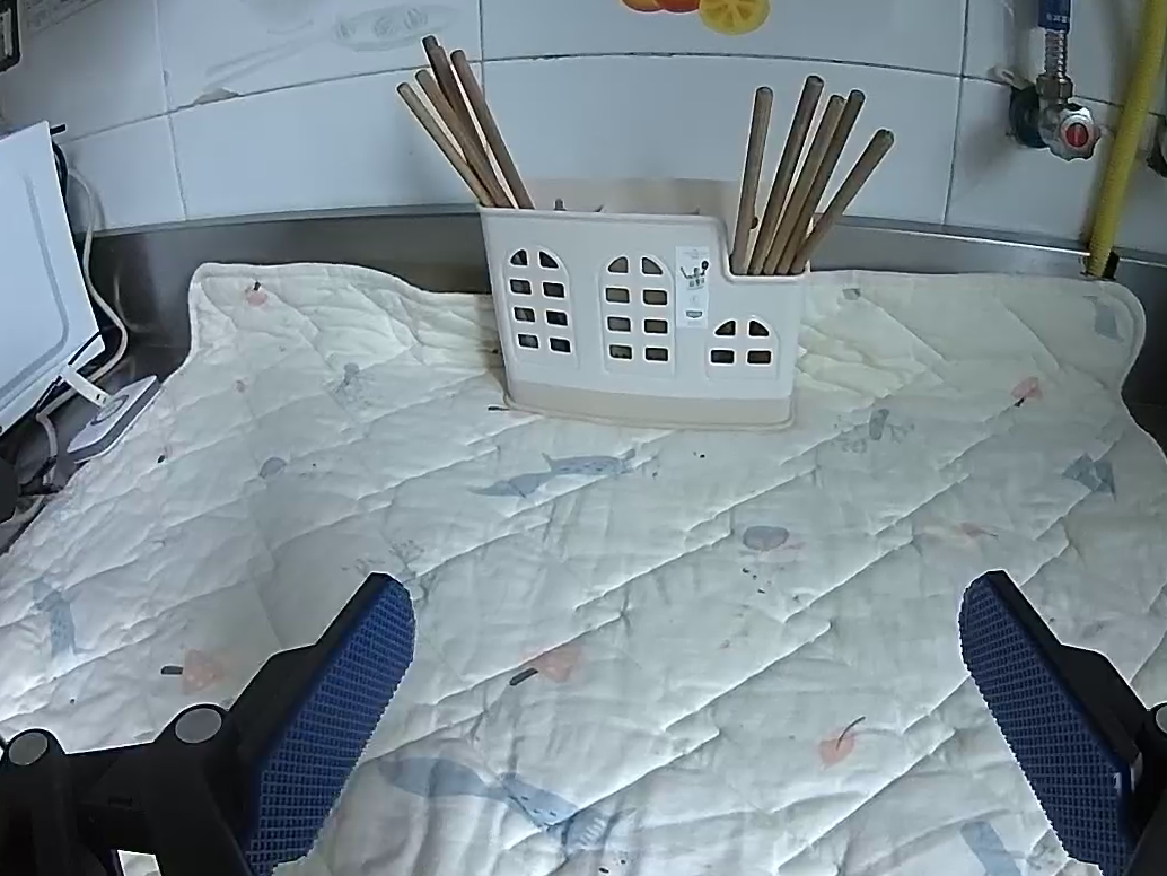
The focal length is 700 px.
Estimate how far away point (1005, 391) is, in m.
0.466
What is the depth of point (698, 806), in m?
0.223
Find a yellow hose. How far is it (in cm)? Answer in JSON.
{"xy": [1157, 59], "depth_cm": 34.6}
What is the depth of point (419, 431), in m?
0.429
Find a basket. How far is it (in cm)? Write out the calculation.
Pixel: (624, 318)
Edge pixels: (494, 303), (801, 303)
Apparent size = 801 - 494 = 307 px
Physical size ~ 18.7 cm
Distance = focal length * physical size / apparent size = 700 * 18.7 / 307 = 42.6 cm
